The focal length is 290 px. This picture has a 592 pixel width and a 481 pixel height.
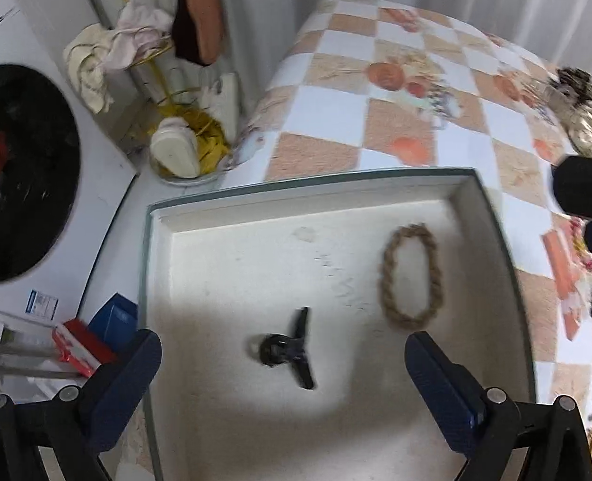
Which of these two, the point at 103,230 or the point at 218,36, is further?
the point at 103,230

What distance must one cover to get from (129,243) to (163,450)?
0.843m

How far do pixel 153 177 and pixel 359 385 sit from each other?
973 millimetres

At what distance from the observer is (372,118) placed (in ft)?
0.750

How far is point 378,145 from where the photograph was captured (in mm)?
217

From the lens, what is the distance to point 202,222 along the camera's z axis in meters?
0.181

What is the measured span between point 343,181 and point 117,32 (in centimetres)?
66.2

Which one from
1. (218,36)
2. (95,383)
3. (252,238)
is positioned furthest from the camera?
(218,36)

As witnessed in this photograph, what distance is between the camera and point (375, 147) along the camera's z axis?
21.6 cm

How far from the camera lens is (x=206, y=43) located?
1.741ft

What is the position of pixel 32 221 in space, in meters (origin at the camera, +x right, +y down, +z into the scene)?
(-0.629, -0.051, 0.489)

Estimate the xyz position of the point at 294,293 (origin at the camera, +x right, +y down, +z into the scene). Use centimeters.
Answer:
(-0.1, 3.1, 16.9)

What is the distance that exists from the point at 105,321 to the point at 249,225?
783 mm

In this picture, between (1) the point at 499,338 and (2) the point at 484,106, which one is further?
(2) the point at 484,106

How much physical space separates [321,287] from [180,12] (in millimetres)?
637

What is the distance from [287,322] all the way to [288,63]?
0.857ft

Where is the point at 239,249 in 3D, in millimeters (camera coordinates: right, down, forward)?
(-35, 6, 181)

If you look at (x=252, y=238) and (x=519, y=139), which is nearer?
(x=252, y=238)

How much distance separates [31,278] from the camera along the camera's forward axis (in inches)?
19.98

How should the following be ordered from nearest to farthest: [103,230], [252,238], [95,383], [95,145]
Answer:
[95,383], [252,238], [95,145], [103,230]

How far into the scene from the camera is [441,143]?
0.219 meters

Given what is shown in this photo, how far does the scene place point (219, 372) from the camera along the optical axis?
0.496 feet

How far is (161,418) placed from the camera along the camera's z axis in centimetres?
12.3
